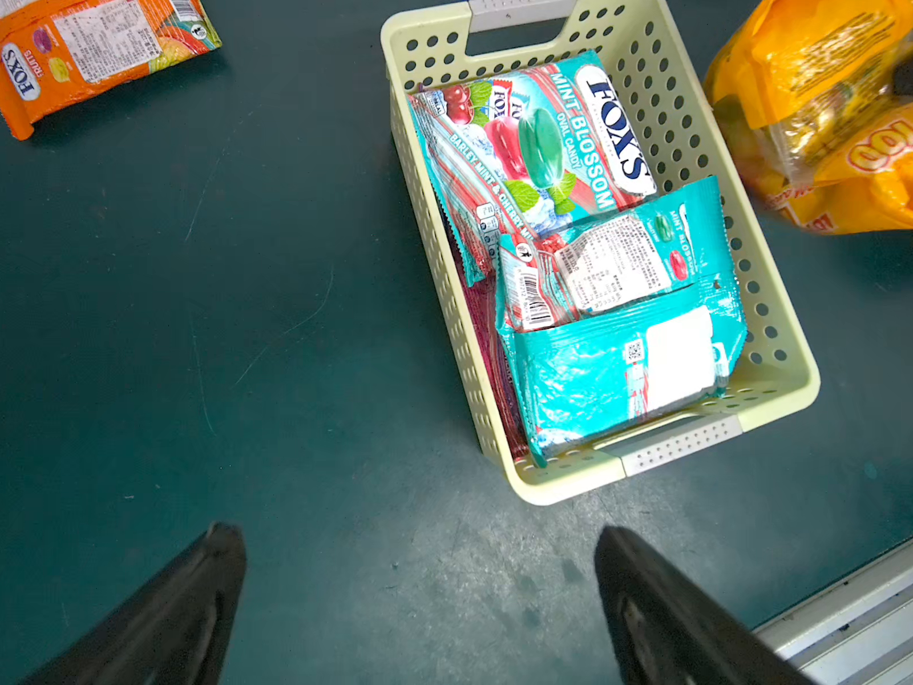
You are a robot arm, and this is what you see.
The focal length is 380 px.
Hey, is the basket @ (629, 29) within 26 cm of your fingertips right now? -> nope
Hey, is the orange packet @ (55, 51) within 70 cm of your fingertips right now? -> yep
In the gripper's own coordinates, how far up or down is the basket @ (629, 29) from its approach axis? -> 14.9 cm up
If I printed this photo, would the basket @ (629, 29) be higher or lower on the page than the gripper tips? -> higher
